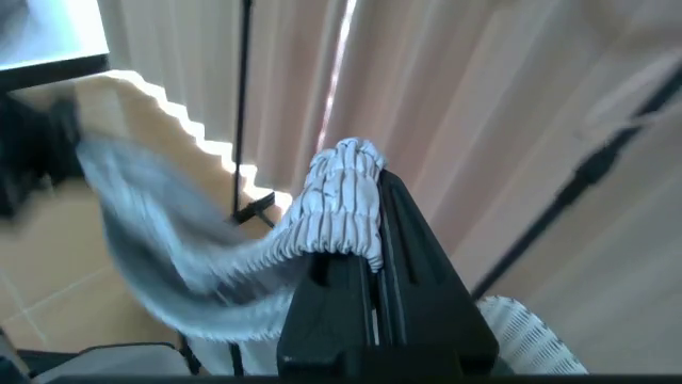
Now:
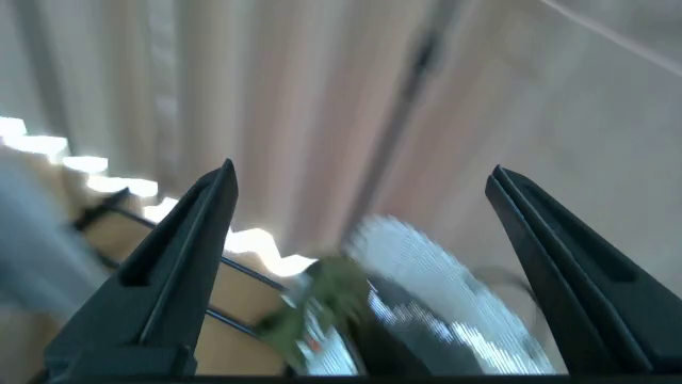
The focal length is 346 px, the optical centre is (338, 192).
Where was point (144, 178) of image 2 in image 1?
[286, 192]
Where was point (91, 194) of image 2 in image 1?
[244, 197]
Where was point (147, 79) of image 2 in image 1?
[310, 116]
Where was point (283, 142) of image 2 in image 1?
[416, 191]
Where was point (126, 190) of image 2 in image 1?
[272, 197]
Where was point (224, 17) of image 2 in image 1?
[388, 78]
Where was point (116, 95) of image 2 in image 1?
[283, 125]
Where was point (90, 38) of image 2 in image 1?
[275, 81]
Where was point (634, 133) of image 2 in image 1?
out of view
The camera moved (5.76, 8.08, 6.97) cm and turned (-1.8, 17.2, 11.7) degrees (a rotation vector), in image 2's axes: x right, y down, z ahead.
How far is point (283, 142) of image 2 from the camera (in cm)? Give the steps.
In image 1: (416, 191)
Lens distortion: small
Corrected for the turn = (416, 191) rotated by (1.8, -17.2, -11.7) degrees = (309, 175)
Parallax in y = 175 − 142 = 33 px
Pixels from centre = 175 − 192 = -17 px
Depth = (focal length × move down − pixels from centre × move ahead) / parallax = (346 × 8.08 − (-17) × 6.97) / 33 = (2795.68 − (-118.49)) / 33 = 2914.17 / 33 = 88.3 cm
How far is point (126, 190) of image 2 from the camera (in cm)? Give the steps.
In image 1: (272, 197)
Lens distortion: small
Corrected for the turn = (272, 197) rotated by (1.8, -17.2, -11.7) degrees = (157, 212)
Parallax in x = 157 − 126 = 31 px
Pixels from centre = 157 − 338 = -181 px
Depth = (focal length × move right − pixels from centre × move ahead) / parallax = (346 × 5.76 − (-181) × 6.97) / 31 = (1992.96 − (-1261.57)) / 31 = 3254.53 / 31 = 105.0 cm
